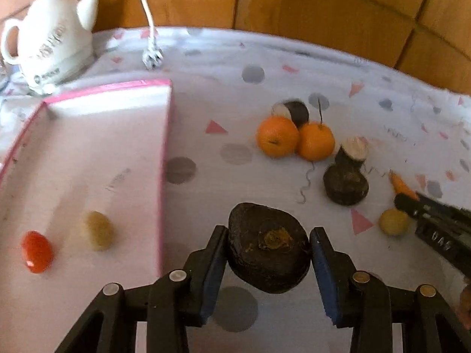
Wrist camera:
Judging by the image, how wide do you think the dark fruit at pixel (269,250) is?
3.8 cm
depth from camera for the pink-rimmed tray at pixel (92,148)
17.7 cm
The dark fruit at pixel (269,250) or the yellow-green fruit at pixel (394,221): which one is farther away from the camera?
The yellow-green fruit
